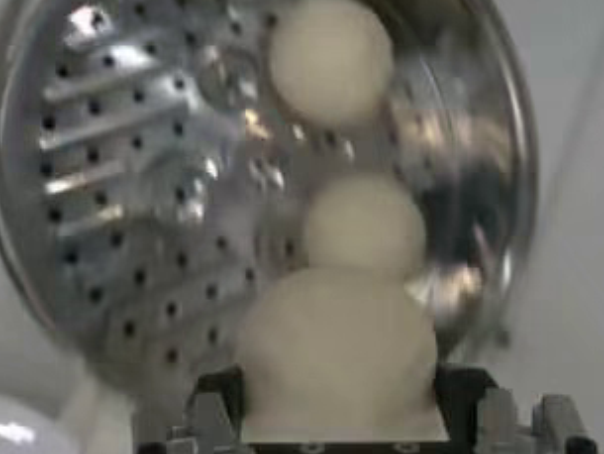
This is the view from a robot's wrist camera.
Prompt: Does the spot at pixel (52, 387) or the spot at pixel (76, 108) sit farther from the camera?
Response: the spot at pixel (52, 387)

Prompt: I want to know how far the spot at pixel (135, 228) is from the camera.
Response: 35.3 cm

Prompt: In this picture, how far from the camera is the spot at pixel (84, 163)?
Response: 34.4 cm

